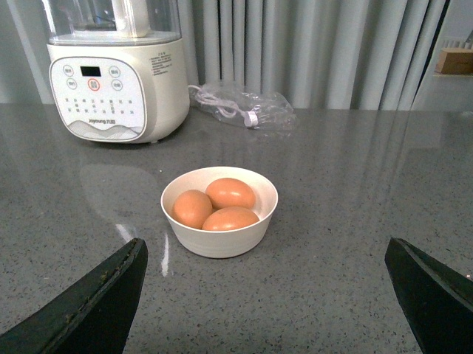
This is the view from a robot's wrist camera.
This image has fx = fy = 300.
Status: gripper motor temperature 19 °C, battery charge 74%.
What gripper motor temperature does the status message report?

The status message reports a gripper motor temperature of 19 °C.

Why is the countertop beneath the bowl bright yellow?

The countertop is not bright yellow; it is dark grey.

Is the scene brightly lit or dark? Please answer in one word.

Bright

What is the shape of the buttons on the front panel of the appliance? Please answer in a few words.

Small and round

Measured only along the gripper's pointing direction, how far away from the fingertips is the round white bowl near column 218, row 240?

0.123m.

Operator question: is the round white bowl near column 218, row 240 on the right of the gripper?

No.

